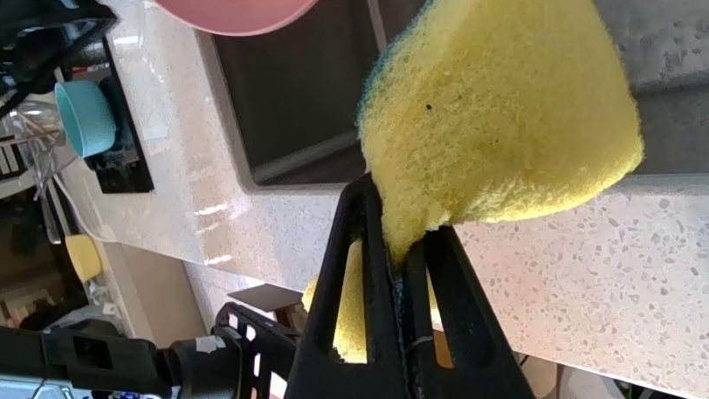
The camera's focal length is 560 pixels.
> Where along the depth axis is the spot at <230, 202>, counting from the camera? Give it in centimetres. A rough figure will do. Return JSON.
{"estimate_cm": 61}
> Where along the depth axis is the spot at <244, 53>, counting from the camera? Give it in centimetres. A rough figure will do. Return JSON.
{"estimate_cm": 58}
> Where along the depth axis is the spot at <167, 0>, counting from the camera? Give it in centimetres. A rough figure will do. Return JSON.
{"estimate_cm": 47}
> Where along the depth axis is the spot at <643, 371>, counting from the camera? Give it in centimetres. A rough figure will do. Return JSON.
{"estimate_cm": 27}
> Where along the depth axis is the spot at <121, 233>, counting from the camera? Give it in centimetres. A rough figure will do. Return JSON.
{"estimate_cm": 108}
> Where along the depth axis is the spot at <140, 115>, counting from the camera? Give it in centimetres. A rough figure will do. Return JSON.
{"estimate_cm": 76}
